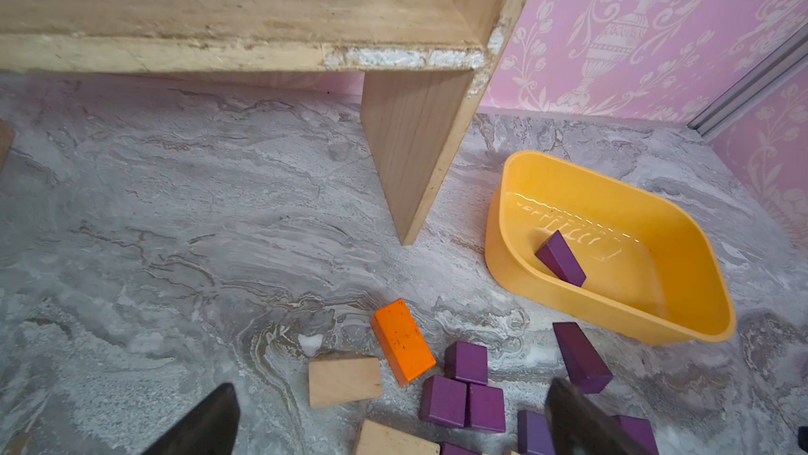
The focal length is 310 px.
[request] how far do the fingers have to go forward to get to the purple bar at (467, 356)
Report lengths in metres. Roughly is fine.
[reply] Around 0.13m to go.
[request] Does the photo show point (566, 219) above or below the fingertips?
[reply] Point (566, 219) appears above the fingertips in the photo.
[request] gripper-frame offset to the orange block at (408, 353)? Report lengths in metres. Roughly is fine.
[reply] Move 0.01m right, 0.13m down and 0.12m forward.
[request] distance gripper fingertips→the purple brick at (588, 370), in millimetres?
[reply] Around 282mm, I'd say.
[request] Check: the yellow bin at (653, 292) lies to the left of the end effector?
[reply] no
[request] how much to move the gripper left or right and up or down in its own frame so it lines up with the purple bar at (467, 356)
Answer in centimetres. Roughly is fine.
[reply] To line the gripper up with the purple bar at (467, 356) in its own frame, it should move 6cm right and 13cm down.
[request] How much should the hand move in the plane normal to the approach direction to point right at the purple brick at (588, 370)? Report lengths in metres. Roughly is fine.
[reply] It's 0.18m right and 0.16m down in the gripper's frame.
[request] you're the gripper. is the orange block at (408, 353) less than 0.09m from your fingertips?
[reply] no
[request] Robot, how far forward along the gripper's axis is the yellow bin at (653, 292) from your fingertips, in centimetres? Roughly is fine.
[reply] Approx. 24cm.
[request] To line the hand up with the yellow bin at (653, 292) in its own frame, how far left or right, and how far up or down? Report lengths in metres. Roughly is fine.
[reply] To line the gripper up with the yellow bin at (653, 292) in its own frame, it should move 0.31m right and 0.16m down.
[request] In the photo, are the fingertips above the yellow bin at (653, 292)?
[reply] No.
